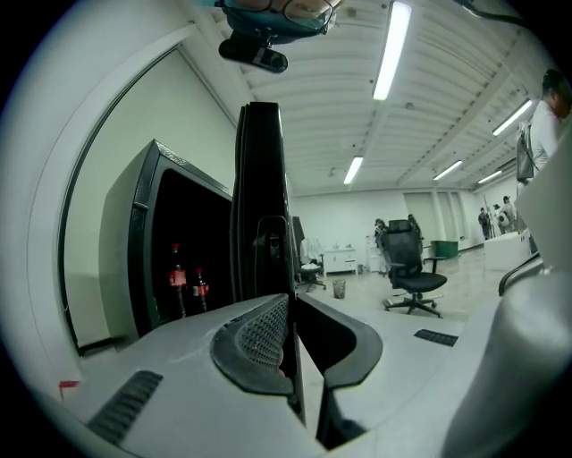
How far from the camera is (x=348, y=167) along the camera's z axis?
3.384 meters

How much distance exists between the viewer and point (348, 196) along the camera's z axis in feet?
14.730

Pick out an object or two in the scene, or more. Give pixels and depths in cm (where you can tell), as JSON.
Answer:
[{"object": "black office chair", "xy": [413, 268]}, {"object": "small bin", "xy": [338, 288], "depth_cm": 216.4}, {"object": "fridge door", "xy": [262, 196]}]

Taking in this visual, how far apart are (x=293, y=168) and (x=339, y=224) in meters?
2.349

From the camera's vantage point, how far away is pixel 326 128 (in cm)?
210.5

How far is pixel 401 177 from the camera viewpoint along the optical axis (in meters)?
3.678

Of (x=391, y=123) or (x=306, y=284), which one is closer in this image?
(x=391, y=123)

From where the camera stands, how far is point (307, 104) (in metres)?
1.626

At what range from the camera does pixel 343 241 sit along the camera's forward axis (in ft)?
13.997

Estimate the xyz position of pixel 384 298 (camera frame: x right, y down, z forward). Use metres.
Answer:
(1.589, 1.140, 1.790)

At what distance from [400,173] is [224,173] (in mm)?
4985

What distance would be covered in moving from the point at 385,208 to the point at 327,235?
7.612 feet

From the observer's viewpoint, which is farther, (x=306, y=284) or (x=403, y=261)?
(x=306, y=284)

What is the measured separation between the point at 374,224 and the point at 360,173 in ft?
5.758

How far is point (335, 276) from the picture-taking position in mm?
3730

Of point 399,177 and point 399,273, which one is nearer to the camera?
point 399,273

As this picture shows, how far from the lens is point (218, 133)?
4.180 feet

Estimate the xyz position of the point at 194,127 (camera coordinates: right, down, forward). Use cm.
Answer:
(-85.1, -92.6, 91.3)
